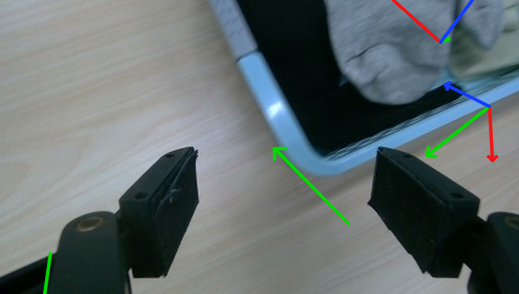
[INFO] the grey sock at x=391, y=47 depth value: 19.7 cm
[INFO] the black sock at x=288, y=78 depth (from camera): 19.8 cm
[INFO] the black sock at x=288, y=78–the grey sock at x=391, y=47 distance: 8.1 cm
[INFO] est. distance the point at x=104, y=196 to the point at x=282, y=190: 12.5 cm
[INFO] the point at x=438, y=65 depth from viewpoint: 19.5 cm
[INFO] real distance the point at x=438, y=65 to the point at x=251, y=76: 15.8 cm
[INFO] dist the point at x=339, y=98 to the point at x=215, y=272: 15.4 cm
